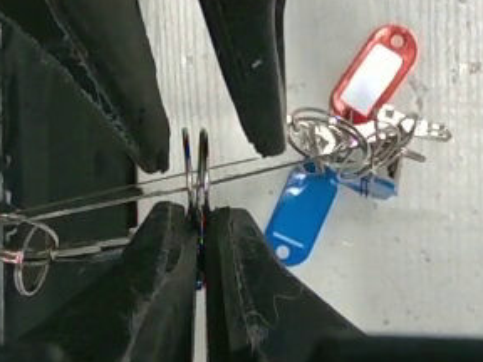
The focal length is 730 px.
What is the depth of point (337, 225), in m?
0.325
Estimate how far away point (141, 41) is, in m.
0.151
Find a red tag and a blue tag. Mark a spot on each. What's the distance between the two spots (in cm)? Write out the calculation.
Red tag: pixel (374, 74), depth ≈ 32.2 cm
Blue tag: pixel (311, 188), depth ≈ 32.4 cm
Gap in the image plane ≈ 5.8 cm
Depth gap = 32.4 - 32.2 = 0.2 cm
Straight-line distance = √(gap in the image plane² + depth gap²) = √(5.8² + 0.2²) = 5.8 cm
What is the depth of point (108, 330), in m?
0.081
